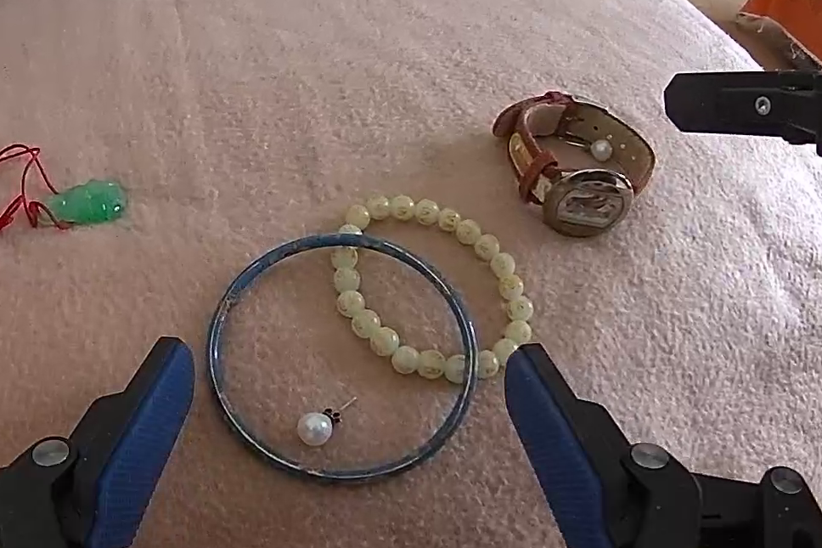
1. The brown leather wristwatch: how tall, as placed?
22 mm
